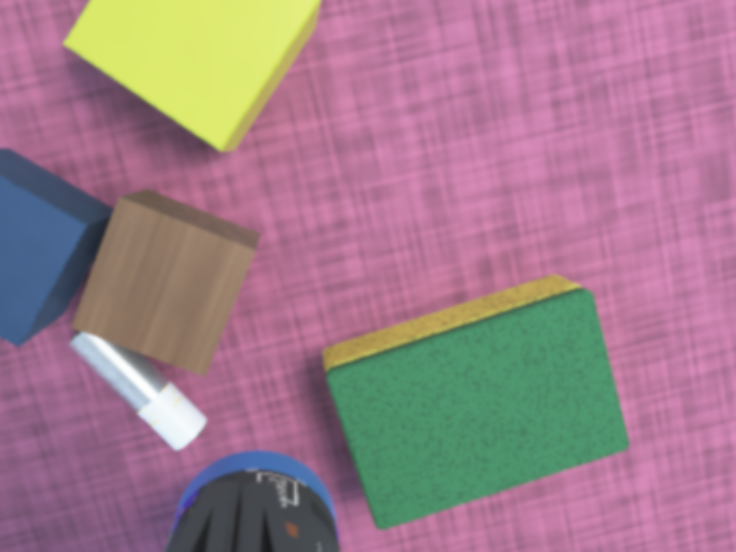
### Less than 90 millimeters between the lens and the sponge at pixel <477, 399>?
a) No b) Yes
a

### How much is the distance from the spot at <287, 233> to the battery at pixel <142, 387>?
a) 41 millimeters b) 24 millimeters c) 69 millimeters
c

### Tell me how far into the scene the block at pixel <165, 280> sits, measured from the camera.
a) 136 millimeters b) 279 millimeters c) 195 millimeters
c

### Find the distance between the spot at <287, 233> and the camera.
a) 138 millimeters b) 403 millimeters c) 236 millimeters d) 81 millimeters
c

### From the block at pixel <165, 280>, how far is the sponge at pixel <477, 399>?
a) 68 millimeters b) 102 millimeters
b

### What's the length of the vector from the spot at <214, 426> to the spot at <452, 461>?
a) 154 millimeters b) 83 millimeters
b

